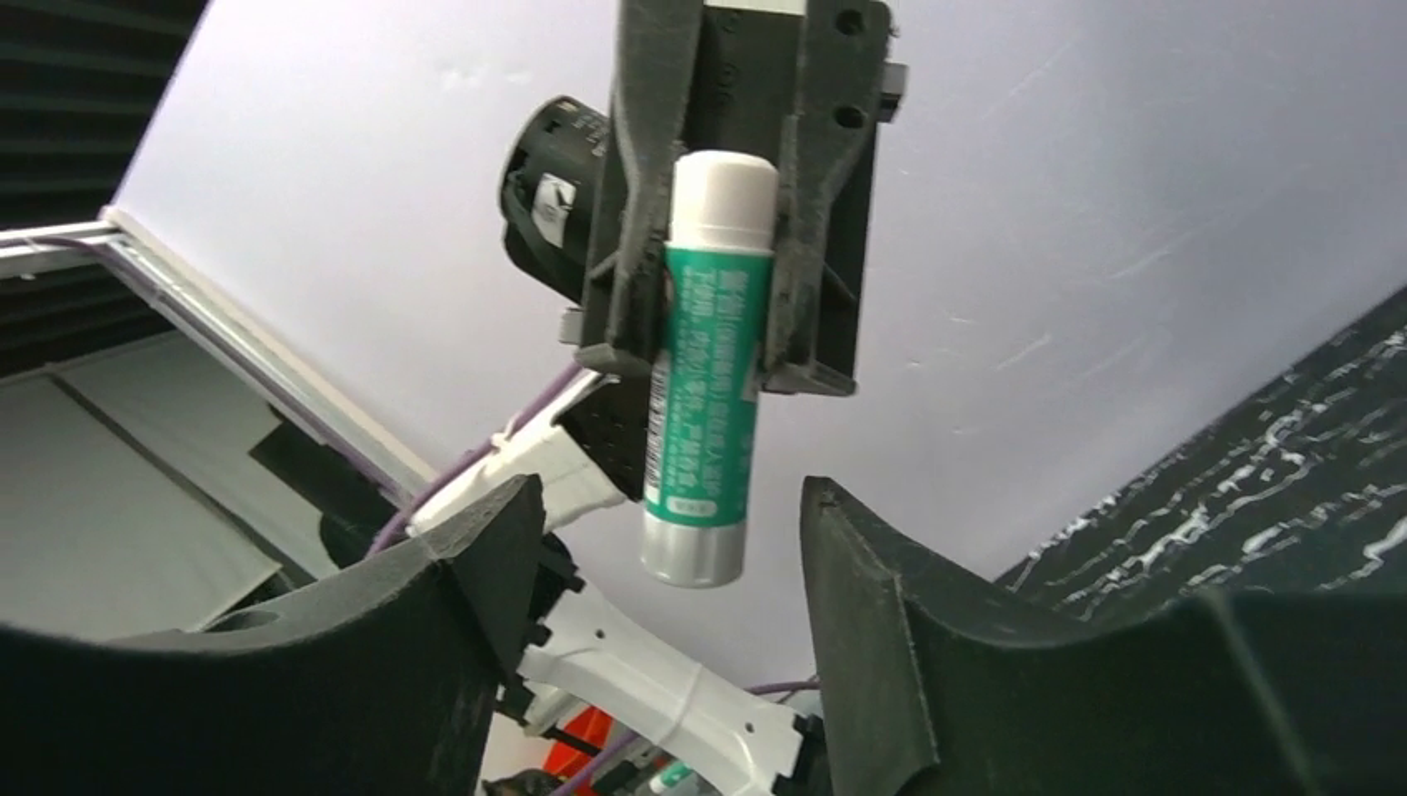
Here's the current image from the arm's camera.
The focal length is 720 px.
1. Confirm or deny: the green glue stick located at (725, 181) is wider than 3 cm.
No.
2. how long is the thing, the green glue stick located at (725, 181)
Report lengths in centimetres. Round it.
7 cm.
